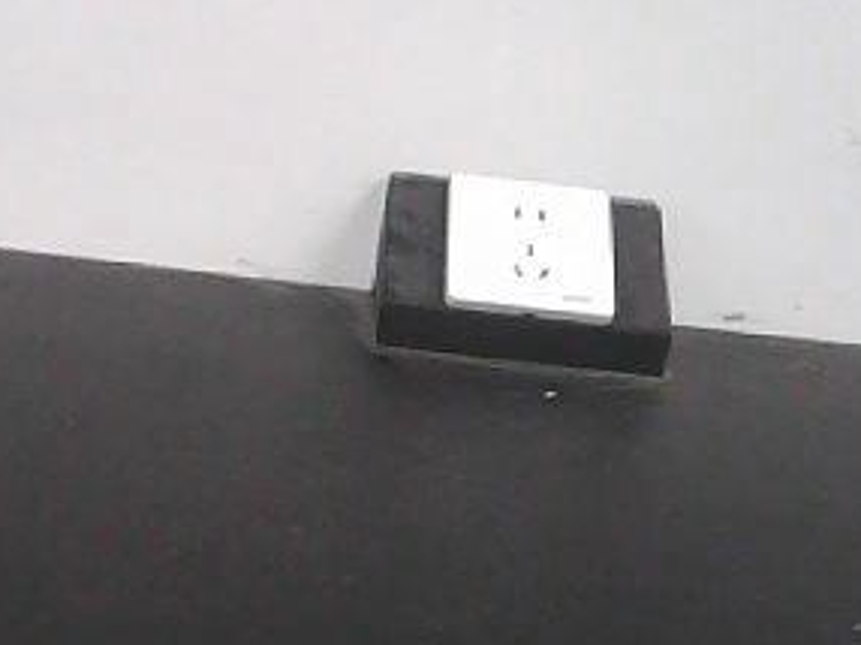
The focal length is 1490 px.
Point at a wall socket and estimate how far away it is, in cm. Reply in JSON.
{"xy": [528, 245], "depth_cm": 75.4}
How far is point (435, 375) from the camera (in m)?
0.70
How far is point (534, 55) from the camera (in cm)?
76.8
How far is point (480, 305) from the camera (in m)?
0.73
